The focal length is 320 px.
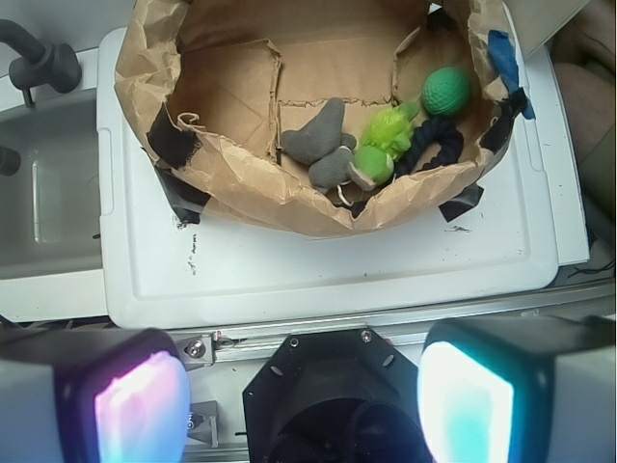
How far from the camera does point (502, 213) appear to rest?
0.901ft

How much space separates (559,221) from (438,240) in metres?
0.119

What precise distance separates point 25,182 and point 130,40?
0.947ft

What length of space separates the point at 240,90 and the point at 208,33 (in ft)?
0.201

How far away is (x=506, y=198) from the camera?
27.6 cm

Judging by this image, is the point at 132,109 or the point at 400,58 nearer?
the point at 132,109

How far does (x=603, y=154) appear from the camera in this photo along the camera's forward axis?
0.469 m

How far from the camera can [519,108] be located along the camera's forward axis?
0.527 ft

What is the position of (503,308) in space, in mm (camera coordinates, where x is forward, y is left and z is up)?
(269, -184, -63)

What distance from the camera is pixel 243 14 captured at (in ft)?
0.911

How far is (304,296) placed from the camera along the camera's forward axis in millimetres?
274

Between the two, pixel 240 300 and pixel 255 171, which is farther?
pixel 240 300

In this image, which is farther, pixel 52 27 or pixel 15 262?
pixel 15 262

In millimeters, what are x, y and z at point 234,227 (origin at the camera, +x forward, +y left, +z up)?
(282, 52, 8)

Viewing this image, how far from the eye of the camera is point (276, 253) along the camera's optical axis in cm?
27.8

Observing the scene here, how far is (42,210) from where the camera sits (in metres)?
0.357

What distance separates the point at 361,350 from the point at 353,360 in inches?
0.41

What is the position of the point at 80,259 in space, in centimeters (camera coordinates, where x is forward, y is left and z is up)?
(30.2, 20.8, -2.3)

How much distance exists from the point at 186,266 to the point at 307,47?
0.751ft

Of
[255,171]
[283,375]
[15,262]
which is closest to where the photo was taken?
[255,171]

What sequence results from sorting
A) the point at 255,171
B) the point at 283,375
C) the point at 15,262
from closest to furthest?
the point at 255,171
the point at 283,375
the point at 15,262

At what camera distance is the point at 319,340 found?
0.863ft

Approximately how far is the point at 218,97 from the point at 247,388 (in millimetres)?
256
